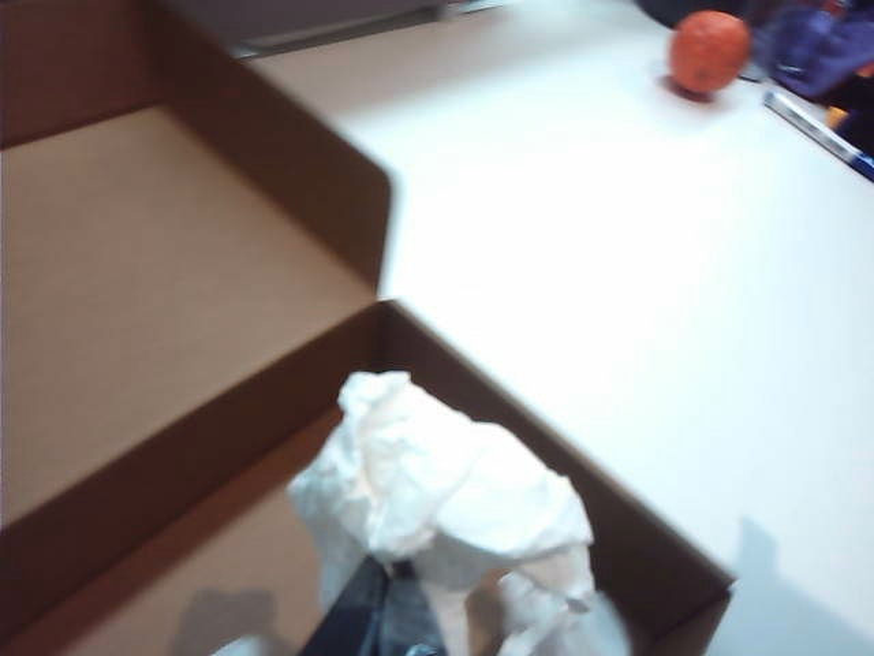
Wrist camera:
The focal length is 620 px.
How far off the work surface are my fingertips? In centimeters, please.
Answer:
17.1
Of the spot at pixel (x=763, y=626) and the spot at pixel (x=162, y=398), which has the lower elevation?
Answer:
spot at pixel (x=763, y=626)
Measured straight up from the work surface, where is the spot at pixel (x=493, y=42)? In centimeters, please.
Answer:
0.0
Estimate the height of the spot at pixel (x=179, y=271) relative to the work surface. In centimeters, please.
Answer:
5.9
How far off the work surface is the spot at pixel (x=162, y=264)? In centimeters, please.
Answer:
5.9
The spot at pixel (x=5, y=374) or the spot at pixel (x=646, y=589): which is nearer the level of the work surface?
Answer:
spot at pixel (x=646, y=589)
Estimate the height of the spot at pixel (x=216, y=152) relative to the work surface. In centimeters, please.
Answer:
6.0
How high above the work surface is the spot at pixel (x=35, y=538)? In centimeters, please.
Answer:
4.7
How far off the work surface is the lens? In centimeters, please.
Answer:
26.8
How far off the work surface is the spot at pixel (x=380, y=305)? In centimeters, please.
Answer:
5.6
